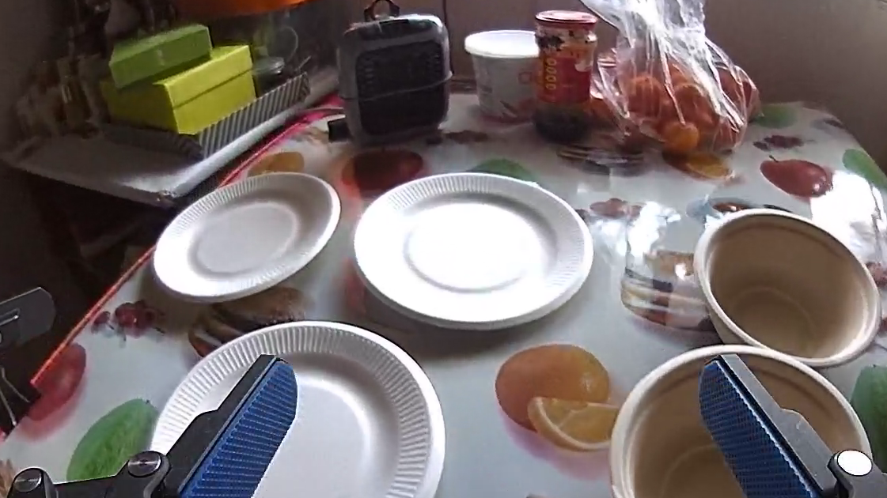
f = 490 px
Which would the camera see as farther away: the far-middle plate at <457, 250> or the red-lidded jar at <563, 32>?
red-lidded jar
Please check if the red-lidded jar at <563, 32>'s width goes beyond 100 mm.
Nope
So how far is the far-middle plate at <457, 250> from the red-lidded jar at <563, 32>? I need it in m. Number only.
0.249
